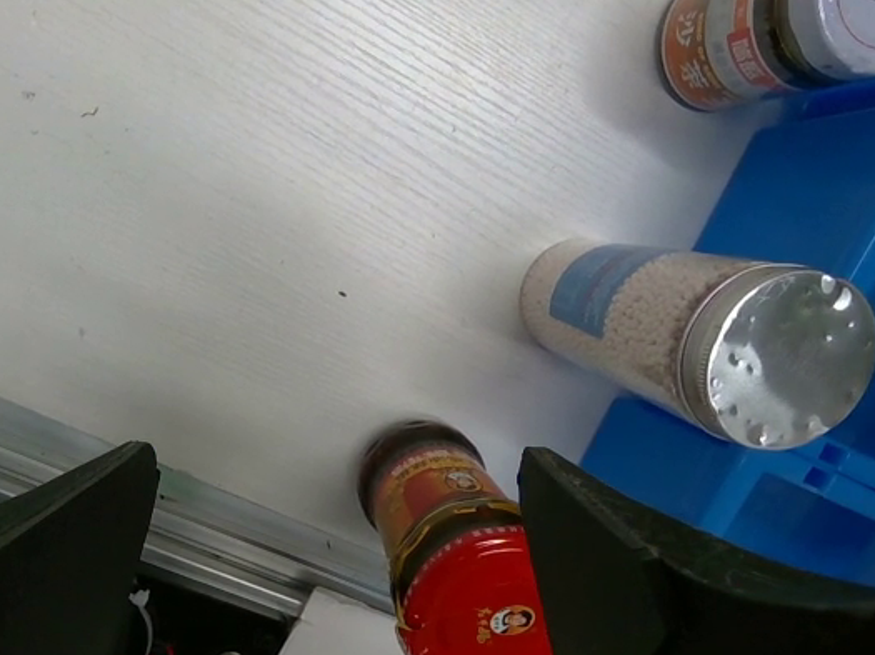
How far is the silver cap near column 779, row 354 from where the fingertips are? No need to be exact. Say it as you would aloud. Fourteen centimetres
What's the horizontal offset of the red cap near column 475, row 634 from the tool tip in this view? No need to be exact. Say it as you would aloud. Right by five centimetres
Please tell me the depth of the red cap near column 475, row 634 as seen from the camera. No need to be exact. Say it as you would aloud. Twenty-two centimetres
